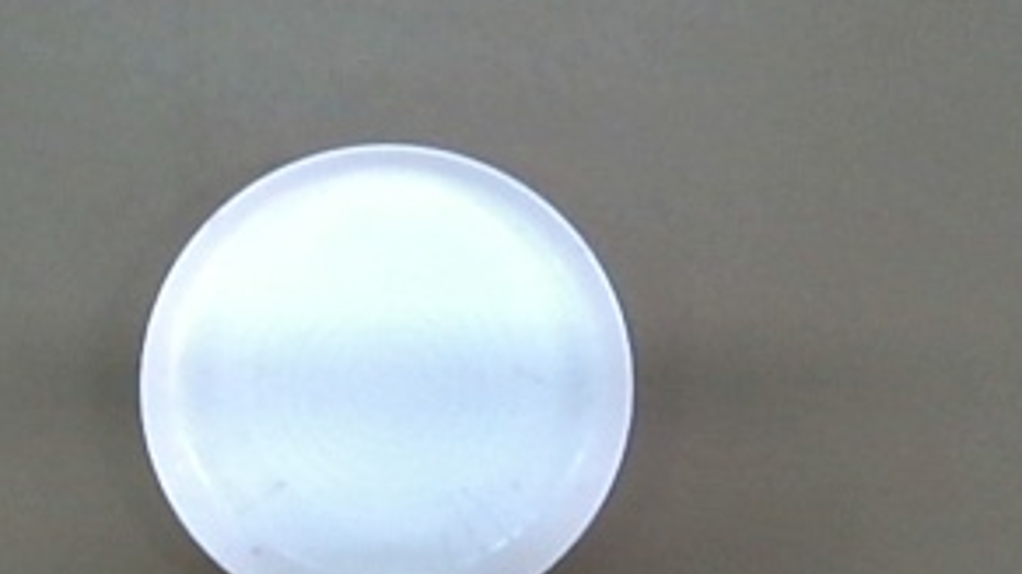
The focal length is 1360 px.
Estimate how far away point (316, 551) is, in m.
0.535
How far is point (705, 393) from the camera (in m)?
0.538
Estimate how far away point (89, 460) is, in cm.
52.9
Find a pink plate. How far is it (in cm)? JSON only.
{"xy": [386, 386], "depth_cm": 52.6}
